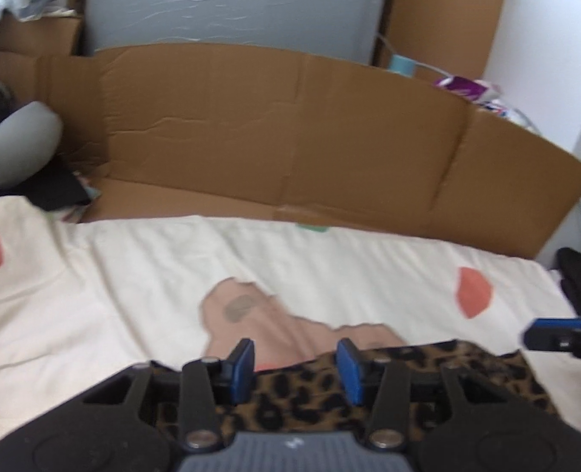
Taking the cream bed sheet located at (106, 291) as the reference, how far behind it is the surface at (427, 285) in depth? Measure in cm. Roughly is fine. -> 8 centimetres
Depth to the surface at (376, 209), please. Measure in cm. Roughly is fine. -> 42 centimetres
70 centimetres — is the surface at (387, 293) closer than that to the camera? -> yes
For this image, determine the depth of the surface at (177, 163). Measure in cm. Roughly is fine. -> 42 centimetres
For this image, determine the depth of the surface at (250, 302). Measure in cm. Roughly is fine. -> 27 centimetres
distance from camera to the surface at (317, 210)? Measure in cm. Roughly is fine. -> 43 centimetres
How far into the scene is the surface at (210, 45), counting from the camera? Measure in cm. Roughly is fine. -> 33 centimetres
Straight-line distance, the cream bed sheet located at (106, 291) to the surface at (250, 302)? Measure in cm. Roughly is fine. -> 14 centimetres
